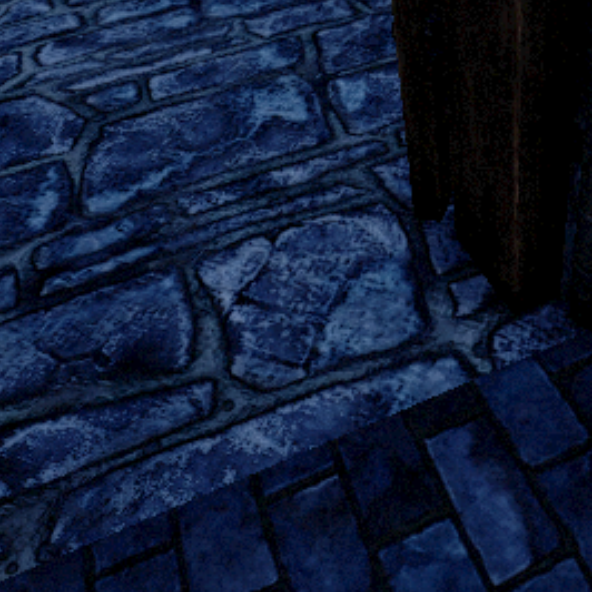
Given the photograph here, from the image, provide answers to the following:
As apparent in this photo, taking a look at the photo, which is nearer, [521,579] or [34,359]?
[521,579]

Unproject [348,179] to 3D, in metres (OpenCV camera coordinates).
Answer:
(0.19, -0.41, 2.43)

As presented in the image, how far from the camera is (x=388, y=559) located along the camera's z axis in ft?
5.13

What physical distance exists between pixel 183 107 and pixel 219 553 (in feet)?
6.12

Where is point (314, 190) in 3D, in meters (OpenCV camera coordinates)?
(0.08, -0.37, 2.42)

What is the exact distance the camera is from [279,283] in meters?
2.16

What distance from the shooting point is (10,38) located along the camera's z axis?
146 inches

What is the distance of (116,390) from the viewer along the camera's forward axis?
2012 mm

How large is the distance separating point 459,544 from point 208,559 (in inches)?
20.9

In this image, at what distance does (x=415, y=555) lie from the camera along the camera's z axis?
5.11 feet

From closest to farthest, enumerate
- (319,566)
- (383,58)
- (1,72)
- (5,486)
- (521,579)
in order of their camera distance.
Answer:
1. (521,579)
2. (319,566)
3. (5,486)
4. (383,58)
5. (1,72)

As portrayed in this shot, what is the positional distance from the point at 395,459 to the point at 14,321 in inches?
48.1

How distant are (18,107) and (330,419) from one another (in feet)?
7.14

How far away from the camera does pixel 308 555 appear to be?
1612mm

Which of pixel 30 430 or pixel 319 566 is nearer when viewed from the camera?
pixel 319 566

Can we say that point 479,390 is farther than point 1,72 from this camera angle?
No

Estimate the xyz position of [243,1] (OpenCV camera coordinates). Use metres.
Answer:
(-0.27, -1.55, 3.60)

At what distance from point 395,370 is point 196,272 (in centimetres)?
73

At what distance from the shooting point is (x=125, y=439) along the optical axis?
1.90 metres

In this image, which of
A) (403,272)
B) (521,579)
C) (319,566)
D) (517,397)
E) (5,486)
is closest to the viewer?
(521,579)

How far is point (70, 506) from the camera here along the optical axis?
181cm

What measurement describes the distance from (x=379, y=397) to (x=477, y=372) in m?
0.25

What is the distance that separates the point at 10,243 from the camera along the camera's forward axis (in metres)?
2.53
